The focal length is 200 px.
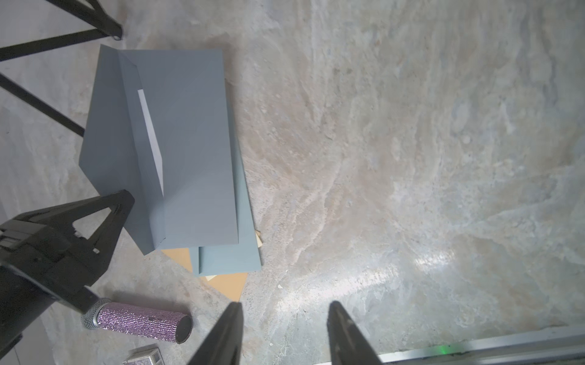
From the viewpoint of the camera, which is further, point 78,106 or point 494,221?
point 78,106

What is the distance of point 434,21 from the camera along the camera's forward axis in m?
0.186

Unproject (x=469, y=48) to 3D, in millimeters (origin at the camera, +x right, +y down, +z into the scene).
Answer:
(163, -118, 179)

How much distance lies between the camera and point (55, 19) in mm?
396

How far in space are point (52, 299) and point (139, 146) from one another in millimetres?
166

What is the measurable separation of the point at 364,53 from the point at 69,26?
0.536 m

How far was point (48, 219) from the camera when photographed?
184mm

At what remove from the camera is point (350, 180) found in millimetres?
226

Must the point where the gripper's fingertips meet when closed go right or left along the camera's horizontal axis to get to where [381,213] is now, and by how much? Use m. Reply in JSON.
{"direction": "right", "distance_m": 0.104}

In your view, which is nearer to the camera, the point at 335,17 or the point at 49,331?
the point at 335,17

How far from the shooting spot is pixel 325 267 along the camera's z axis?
24.6cm

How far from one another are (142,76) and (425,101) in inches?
12.41

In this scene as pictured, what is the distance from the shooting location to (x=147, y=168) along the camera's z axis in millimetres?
270

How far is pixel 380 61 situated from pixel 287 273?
24.6cm

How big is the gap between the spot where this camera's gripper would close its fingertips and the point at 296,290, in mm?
181

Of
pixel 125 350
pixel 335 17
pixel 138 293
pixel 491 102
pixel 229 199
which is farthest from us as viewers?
pixel 125 350

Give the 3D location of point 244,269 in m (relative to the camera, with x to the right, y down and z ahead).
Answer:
(-0.053, 0.098, 0.284)

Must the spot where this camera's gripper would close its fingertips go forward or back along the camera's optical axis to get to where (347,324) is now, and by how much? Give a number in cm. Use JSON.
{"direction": "back", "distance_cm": 1.9}

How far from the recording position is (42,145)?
0.464 m

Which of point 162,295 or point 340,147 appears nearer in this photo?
point 340,147

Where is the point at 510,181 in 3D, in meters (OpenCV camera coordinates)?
(0.198, -0.010, 0.178)

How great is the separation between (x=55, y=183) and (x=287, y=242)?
560mm

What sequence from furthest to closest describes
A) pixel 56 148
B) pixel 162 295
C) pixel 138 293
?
pixel 56 148
pixel 138 293
pixel 162 295

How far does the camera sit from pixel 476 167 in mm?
185

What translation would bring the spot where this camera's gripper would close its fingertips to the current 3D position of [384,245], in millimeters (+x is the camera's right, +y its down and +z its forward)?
(108, 2, 124)

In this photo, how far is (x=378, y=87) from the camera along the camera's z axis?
20.7cm

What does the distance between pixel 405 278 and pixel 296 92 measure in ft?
0.740
